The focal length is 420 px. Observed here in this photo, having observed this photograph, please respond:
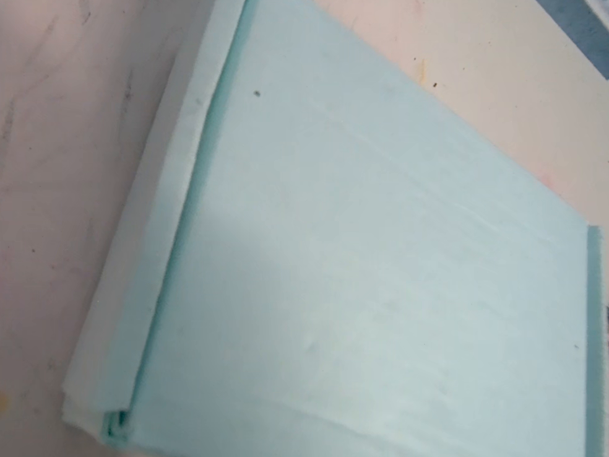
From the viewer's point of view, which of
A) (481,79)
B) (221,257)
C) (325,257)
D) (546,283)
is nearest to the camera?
(221,257)

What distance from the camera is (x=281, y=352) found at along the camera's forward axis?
8.9 centimetres

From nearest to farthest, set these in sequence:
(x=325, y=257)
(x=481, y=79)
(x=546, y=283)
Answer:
(x=325, y=257) → (x=546, y=283) → (x=481, y=79)

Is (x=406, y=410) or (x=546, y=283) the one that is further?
(x=546, y=283)

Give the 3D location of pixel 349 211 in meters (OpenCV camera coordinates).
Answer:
(0.010, -0.004, 0.114)

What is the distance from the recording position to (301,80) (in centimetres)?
11.2

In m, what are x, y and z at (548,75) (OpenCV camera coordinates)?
(0.131, -0.080, 0.294)

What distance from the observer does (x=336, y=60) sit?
12.2 cm

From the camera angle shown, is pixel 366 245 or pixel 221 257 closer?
pixel 221 257

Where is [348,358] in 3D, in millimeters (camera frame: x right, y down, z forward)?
(9, 28, 102)

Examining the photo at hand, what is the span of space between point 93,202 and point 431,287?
95 millimetres

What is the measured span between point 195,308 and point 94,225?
0.046 m

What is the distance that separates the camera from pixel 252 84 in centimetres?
10.1

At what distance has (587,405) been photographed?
162 millimetres

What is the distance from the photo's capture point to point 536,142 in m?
0.270

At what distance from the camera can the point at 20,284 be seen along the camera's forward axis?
0.088 meters

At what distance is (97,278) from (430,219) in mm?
95

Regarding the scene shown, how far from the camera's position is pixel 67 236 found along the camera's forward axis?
9.7cm

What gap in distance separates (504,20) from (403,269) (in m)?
0.206

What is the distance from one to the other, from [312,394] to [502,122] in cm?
20.3

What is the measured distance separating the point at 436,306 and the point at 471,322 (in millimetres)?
15

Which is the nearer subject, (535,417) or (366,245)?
(366,245)

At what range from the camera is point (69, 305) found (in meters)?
0.095
